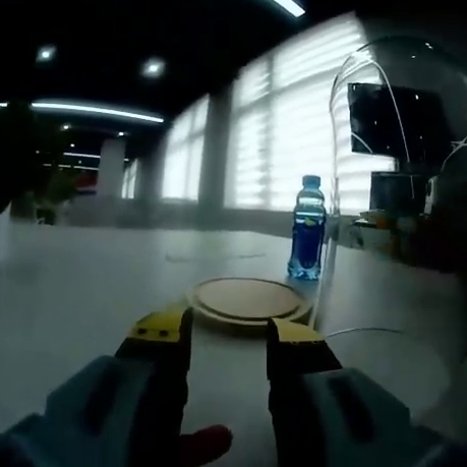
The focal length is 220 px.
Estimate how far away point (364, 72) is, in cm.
110.5
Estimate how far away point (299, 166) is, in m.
1.665
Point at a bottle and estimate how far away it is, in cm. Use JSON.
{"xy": [307, 229], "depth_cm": 41.4}
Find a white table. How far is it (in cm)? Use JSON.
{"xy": [57, 290], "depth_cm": 22.3}
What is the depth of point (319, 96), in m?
1.476
